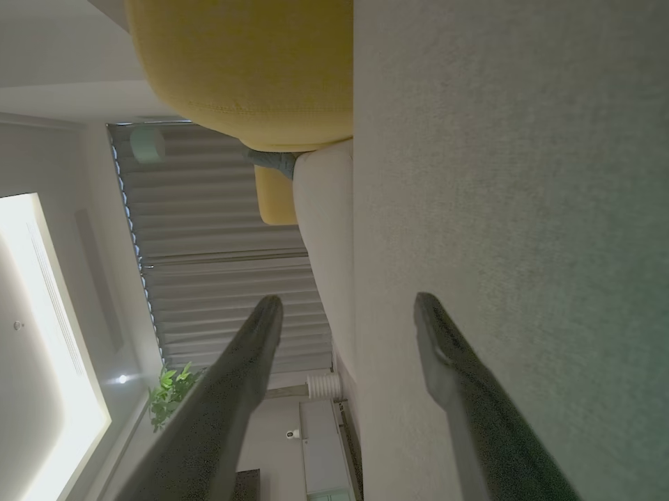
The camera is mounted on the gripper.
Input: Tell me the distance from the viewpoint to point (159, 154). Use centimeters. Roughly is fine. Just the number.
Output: 310
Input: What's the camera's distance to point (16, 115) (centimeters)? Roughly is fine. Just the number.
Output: 243
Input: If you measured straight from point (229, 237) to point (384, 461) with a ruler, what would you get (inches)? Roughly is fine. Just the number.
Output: 148
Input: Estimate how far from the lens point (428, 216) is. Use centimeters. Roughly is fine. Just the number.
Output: 20
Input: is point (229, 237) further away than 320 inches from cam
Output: no
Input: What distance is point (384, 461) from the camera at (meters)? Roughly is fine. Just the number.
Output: 0.33
